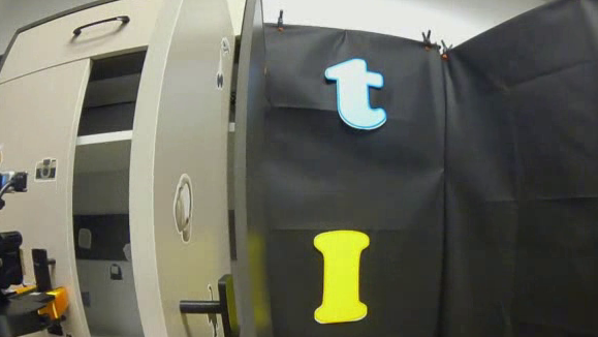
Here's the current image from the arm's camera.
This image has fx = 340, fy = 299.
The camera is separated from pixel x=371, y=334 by 0.817 meters.
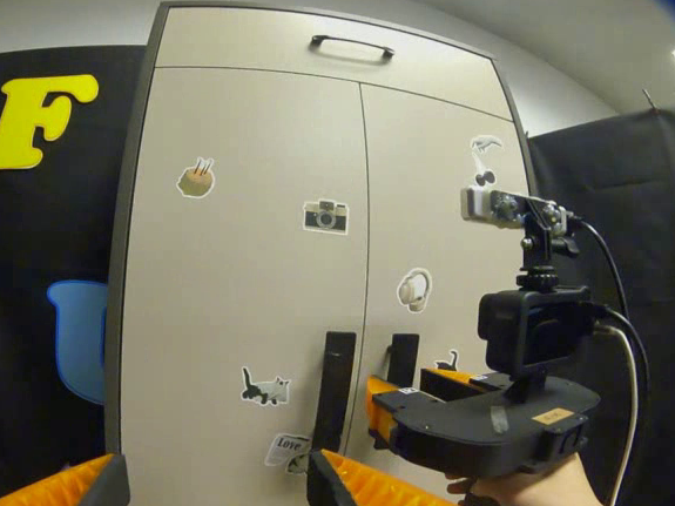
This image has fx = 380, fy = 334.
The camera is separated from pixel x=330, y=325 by 0.387 meters.
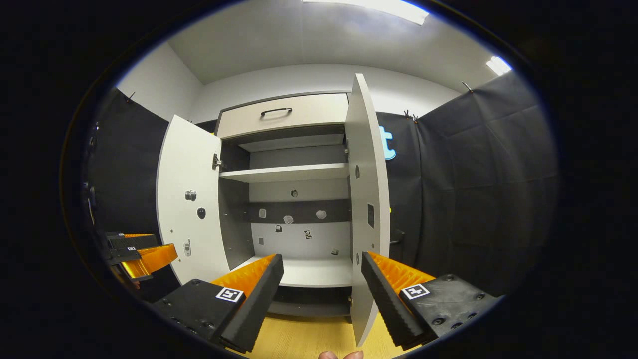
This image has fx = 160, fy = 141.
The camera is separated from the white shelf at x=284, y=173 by 0.500 meters.
